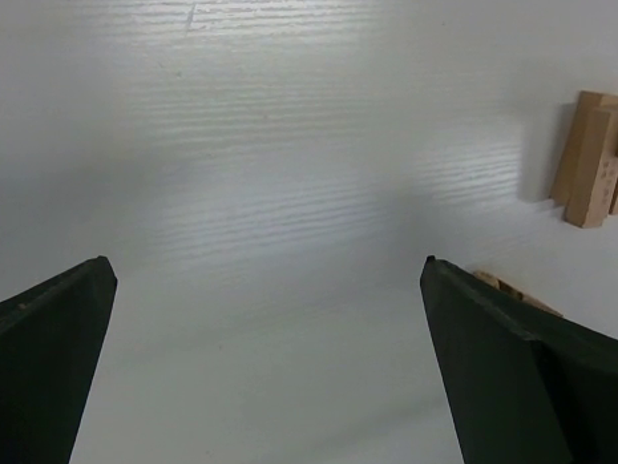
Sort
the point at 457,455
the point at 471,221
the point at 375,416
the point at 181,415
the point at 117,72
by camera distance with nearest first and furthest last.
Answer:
the point at 117,72 → the point at 181,415 → the point at 471,221 → the point at 375,416 → the point at 457,455

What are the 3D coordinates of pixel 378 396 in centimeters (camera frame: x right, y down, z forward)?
(4.6, 11.0, 35.6)

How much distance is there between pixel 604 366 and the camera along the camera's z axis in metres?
0.072

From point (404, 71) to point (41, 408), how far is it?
22.2cm

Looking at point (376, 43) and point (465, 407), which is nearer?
point (465, 407)

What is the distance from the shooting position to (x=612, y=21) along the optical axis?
1.075ft

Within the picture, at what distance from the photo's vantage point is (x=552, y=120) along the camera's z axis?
1.100 feet

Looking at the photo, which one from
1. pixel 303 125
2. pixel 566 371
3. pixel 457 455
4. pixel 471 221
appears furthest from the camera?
pixel 457 455

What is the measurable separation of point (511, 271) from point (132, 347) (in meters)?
0.263

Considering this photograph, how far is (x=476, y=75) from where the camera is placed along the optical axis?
0.288 meters

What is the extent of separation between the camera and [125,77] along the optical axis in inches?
7.81

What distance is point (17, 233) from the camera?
7.93 inches

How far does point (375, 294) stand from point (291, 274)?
0.063 metres

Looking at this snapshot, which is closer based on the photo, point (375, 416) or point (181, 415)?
point (181, 415)

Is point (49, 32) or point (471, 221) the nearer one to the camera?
point (49, 32)

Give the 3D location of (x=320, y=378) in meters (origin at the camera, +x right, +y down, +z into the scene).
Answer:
(0.007, 0.088, 0.321)

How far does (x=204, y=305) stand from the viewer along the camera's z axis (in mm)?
258

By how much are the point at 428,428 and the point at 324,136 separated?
10.10 inches

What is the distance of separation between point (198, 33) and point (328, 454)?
278 millimetres

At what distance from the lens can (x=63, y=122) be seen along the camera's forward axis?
194mm

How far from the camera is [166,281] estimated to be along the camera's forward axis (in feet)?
0.796

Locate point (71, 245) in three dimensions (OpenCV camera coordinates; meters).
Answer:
(-0.100, 0.006, 0.214)

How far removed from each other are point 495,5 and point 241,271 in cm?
19.5
